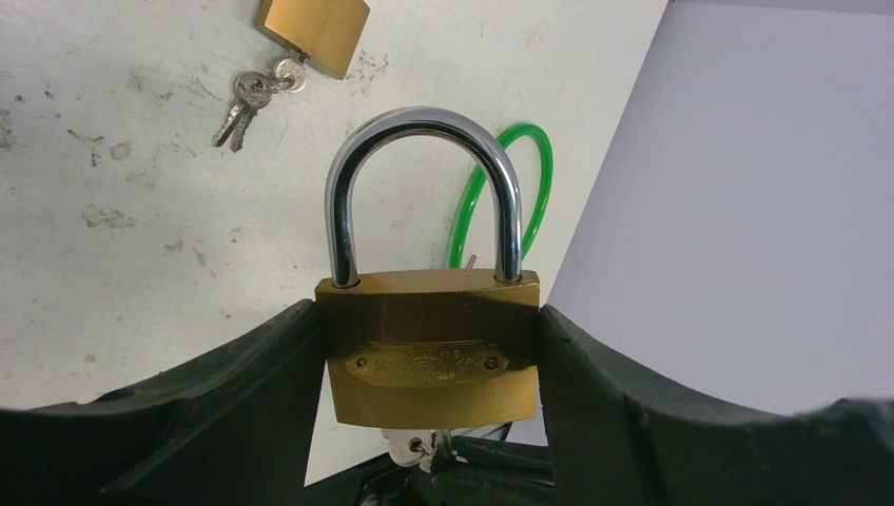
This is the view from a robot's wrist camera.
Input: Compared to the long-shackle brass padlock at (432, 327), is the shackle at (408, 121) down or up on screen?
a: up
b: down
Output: a
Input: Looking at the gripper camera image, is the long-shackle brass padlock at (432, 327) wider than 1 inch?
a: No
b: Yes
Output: b
